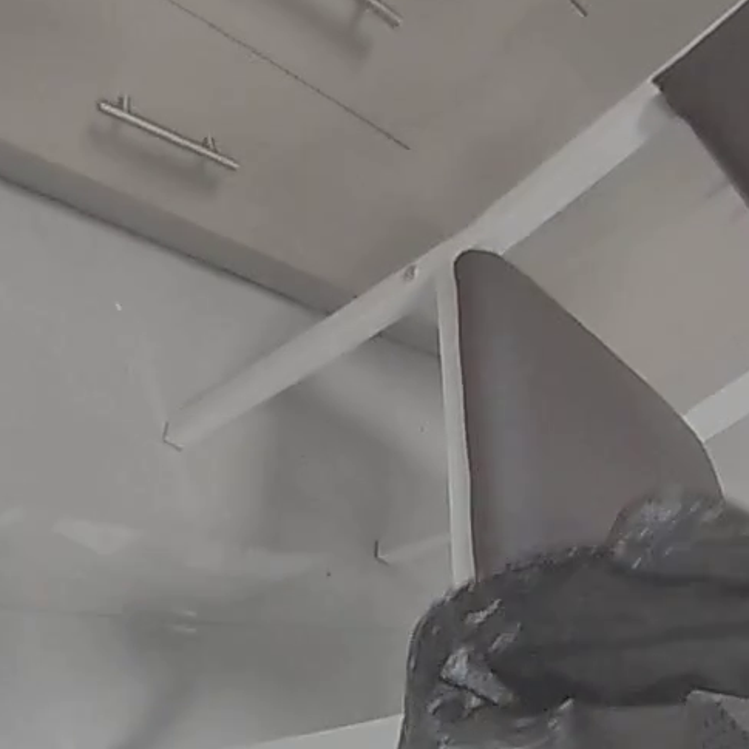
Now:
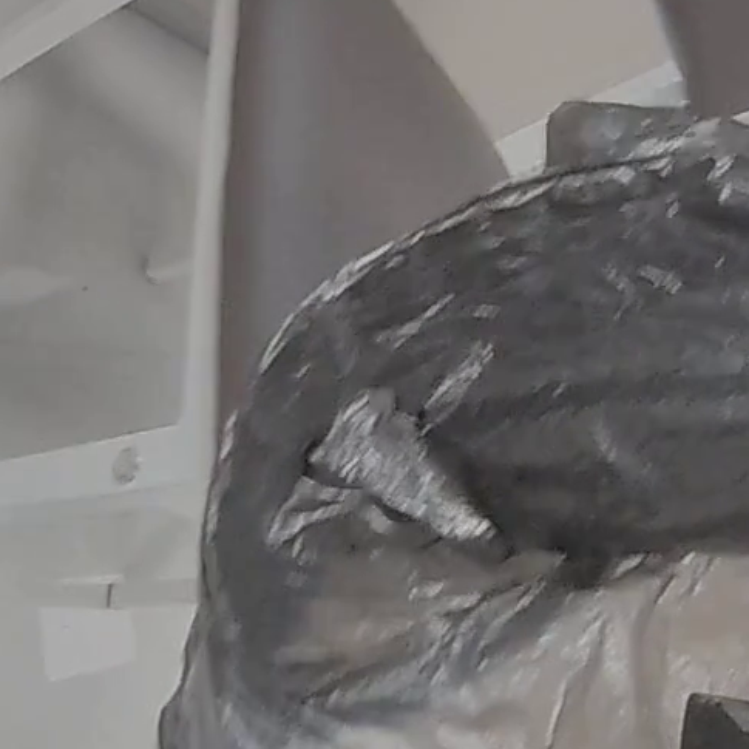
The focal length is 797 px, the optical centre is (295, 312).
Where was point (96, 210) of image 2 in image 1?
[331, 504]
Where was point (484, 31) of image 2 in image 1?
[658, 297]
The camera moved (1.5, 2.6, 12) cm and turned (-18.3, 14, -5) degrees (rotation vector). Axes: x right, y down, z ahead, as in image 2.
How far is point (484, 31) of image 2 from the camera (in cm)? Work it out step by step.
In image 1: (658, 297)
Lens distortion: too large to triangulate
Depth by eye ~ 103.3 cm
